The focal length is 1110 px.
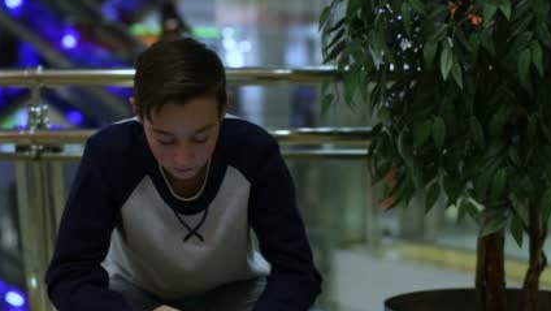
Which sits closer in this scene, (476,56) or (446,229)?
(476,56)

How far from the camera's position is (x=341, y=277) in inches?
225

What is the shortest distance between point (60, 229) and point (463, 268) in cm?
368

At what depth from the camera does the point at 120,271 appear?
7.50ft

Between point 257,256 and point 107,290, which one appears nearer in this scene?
point 107,290

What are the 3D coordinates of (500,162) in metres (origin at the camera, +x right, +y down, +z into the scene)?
(0.44, 0.01, 2.17)

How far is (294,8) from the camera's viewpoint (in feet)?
44.7

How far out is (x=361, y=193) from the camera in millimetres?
5409

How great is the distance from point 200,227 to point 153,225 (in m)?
0.09

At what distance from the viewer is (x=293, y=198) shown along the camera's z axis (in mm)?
2218

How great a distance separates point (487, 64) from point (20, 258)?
7.16 meters

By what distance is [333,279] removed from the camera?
428 cm

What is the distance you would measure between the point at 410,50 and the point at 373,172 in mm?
419

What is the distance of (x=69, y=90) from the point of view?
35.5 ft

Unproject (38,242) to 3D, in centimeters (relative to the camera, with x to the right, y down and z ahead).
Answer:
(-64, 24, 301)

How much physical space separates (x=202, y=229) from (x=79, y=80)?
85 cm

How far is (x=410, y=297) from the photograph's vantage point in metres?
2.56

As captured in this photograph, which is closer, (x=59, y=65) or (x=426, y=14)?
(x=426, y=14)

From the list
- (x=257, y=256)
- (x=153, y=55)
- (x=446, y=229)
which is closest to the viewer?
(x=153, y=55)

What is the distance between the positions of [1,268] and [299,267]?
7.29 metres

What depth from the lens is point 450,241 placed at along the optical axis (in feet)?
18.6

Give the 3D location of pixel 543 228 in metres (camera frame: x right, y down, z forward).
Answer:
(0.58, 0.16, 2.39)

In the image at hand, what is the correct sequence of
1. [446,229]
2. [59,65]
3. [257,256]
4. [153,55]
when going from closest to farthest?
[153,55] < [257,256] < [446,229] < [59,65]
